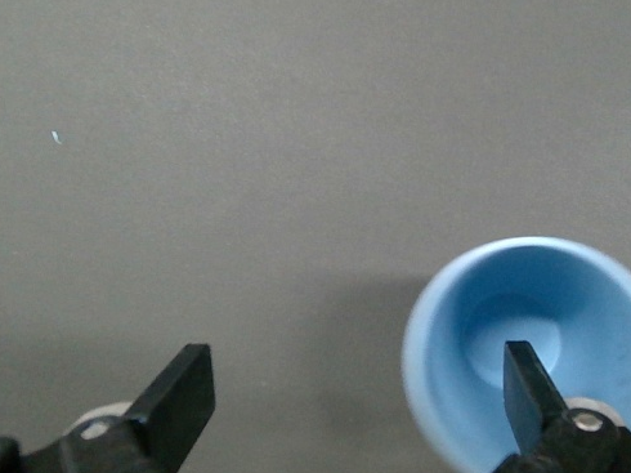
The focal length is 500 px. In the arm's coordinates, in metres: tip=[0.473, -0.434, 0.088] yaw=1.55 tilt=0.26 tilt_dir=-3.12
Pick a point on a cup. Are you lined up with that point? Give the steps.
Cup: at (551, 293)
Going straight down, the gripper lands at: (374, 338)
Gap right in the picture: about 0.082 m
Gap up in the picture: about 0.023 m
Picture right, in the arm's axes = (cos(yaw), sin(yaw)) = (cos(1.55), sin(1.55)) = (0.021, 1.000)
Picture up, in the arm's axes = (-sin(yaw), cos(yaw)) = (-1.000, 0.021)
Move = gap right * picture right + gap up * picture up = 0.082 * (0.021, 1.000) + 0.023 * (-1.000, 0.021) = (-0.021, 0.082) m
Goal = tip + move = (0.473, -0.434) + (-0.021, 0.082) = (0.452, -0.352) m
Length of the move = sqrt((-0.021)^2 + 0.082^2) = 0.085 m
Lined up (within 0.02 m)? 0.085 >= 0.02, so no
